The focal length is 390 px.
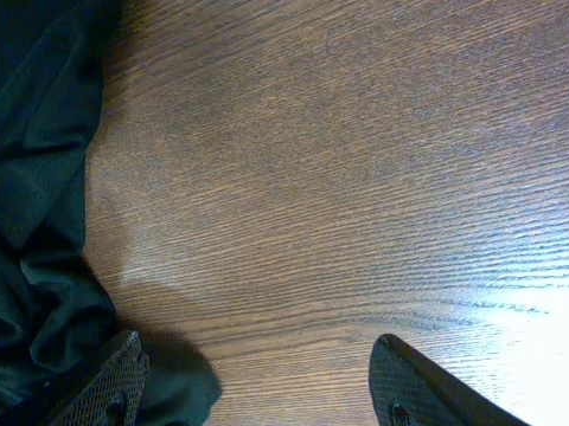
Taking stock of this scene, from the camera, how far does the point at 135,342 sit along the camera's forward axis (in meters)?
0.09

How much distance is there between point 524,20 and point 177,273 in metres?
0.22

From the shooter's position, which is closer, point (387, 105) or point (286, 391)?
point (387, 105)

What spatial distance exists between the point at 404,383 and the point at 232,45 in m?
0.18

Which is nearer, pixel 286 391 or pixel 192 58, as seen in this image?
pixel 192 58

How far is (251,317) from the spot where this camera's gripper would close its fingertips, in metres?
0.14

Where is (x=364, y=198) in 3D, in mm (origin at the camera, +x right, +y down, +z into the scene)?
(41, -8, 205)

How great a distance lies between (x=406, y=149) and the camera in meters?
0.20

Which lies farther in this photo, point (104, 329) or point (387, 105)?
point (104, 329)

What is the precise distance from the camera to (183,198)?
22.7 centimetres

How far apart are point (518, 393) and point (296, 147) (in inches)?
6.77

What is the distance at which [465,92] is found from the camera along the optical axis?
0.18 metres

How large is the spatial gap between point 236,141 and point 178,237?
0.229ft

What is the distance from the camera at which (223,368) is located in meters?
0.24

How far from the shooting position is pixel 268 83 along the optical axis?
204 mm

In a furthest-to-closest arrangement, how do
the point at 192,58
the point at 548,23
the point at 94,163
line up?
the point at 94,163
the point at 192,58
the point at 548,23

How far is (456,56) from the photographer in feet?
0.60

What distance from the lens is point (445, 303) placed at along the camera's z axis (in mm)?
206

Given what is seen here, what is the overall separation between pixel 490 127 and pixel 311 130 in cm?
8.4

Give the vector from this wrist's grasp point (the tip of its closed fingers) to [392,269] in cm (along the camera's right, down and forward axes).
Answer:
(6.4, -0.5, 11.4)

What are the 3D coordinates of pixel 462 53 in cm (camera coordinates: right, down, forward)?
(8.2, -7.4, 18.3)

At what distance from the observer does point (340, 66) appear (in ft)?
0.64

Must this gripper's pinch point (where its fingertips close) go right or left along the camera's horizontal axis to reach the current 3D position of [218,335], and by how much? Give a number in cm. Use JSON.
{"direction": "left", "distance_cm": 3.4}

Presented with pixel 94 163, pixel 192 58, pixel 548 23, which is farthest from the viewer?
pixel 94 163

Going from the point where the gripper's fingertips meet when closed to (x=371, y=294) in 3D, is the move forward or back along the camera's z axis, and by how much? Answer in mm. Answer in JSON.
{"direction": "forward", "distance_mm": 119}

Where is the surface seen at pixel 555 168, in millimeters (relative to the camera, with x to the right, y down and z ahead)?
(123, -20, 184)

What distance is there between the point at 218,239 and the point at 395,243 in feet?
0.33
